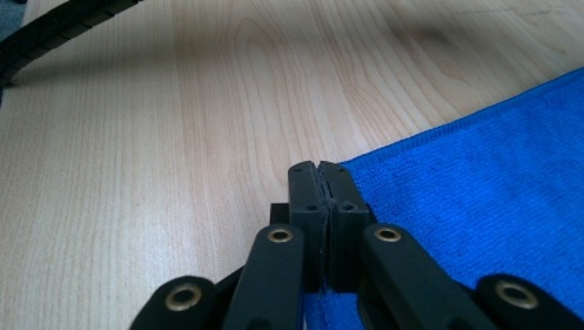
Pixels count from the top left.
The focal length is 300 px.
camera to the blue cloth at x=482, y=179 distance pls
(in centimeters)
Looks like 14.9 centimeters.
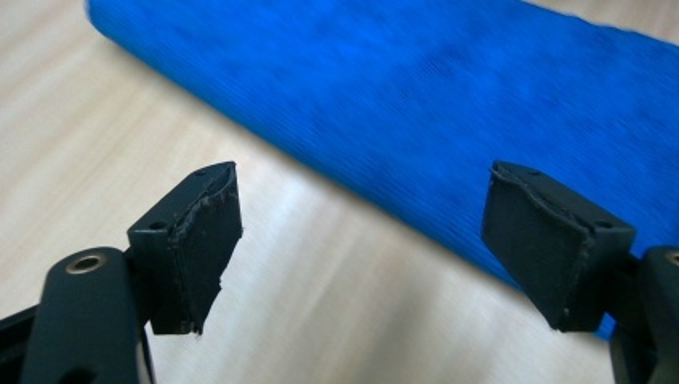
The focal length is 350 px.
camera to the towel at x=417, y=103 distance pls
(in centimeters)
Looks like 17.1 centimeters.
